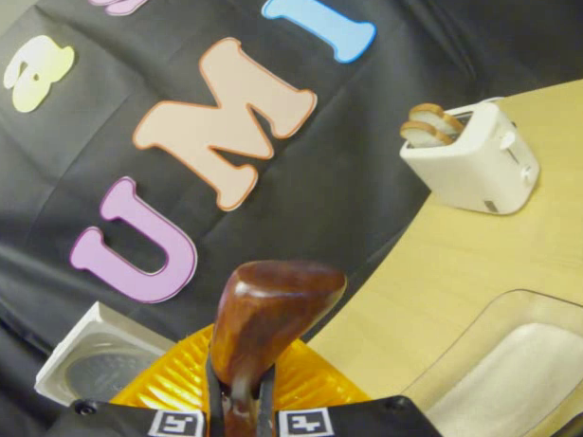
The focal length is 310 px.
How far apart are the spot at (180, 403) and the spot at (269, 367) in real space, point to point? [cm] Roughly is fine. Number only.
Answer: 3
Distance of the spot at (233, 333) from the lens? [cm] Roughly is fine. Number only.
Answer: 8
closest to cam between the spot at (269, 367) and the spot at (165, 409)?
Answer: spot at (165, 409)
